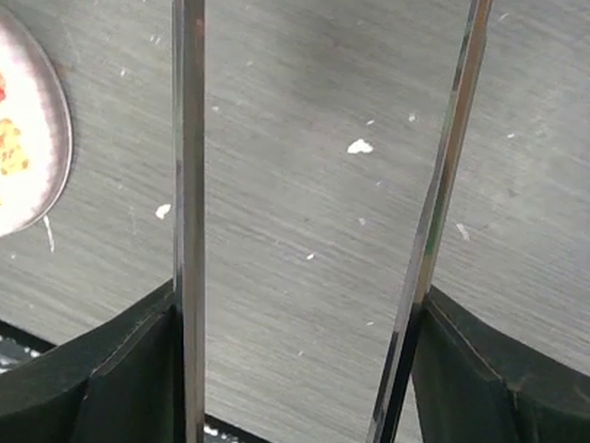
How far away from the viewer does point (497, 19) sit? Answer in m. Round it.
Roughly 0.24 m.
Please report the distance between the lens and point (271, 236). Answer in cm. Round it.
Roughly 29 cm.
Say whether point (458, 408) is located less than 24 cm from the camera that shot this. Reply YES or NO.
YES.
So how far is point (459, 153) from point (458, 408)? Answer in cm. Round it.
Roughly 18 cm.
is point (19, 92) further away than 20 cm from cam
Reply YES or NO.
YES.
